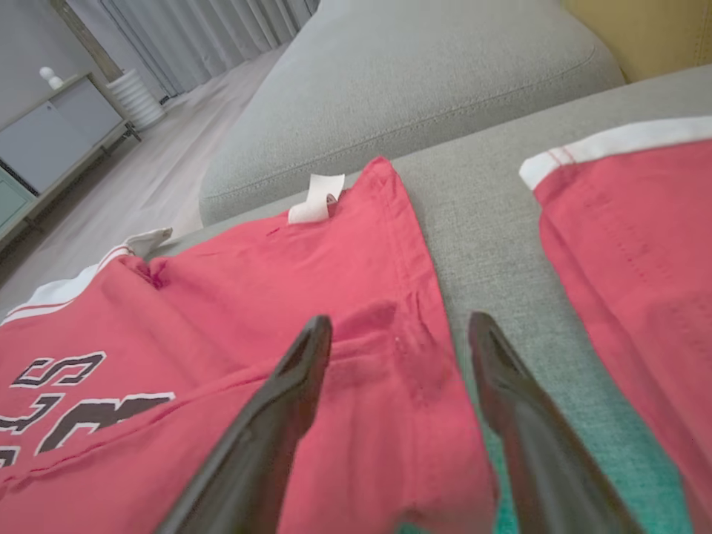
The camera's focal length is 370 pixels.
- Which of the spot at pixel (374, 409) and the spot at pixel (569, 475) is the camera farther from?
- The spot at pixel (374, 409)
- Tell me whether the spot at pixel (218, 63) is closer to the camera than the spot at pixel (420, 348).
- No
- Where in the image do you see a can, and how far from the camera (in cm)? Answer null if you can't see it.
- null
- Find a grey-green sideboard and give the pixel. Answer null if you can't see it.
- (15, 159)
